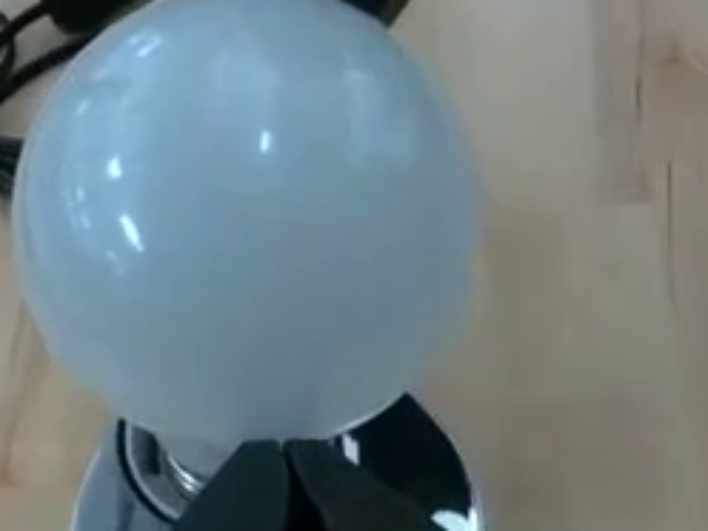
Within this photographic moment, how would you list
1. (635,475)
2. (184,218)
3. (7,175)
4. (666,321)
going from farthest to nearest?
(7,175) → (666,321) → (635,475) → (184,218)

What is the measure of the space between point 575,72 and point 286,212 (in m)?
0.227

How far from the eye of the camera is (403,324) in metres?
0.116

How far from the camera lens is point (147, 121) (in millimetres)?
109

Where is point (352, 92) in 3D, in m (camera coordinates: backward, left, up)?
(-0.115, 0.001, 0.021)

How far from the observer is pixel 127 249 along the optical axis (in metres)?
0.105

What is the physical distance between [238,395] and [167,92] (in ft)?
0.122

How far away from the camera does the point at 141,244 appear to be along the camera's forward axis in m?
0.105

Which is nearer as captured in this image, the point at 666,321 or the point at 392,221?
the point at 392,221

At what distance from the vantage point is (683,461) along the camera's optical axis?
239 mm

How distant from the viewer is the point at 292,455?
9.9 cm

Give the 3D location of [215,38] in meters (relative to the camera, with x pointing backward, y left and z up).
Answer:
(-0.115, 0.018, 0.028)

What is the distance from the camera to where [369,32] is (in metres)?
0.124

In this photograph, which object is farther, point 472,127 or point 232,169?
point 472,127

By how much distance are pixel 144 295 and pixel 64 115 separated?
28 millimetres

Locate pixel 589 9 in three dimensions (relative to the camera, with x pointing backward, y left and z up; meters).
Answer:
(-0.329, -0.076, 0.085)

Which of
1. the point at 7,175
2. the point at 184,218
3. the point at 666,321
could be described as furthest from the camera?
the point at 7,175

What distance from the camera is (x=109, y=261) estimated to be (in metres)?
0.106

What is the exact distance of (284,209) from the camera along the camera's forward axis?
0.107m

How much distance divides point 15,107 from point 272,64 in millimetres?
234

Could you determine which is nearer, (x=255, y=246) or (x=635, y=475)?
(x=255, y=246)

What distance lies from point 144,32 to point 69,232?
0.094 ft

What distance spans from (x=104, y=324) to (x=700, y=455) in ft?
0.586
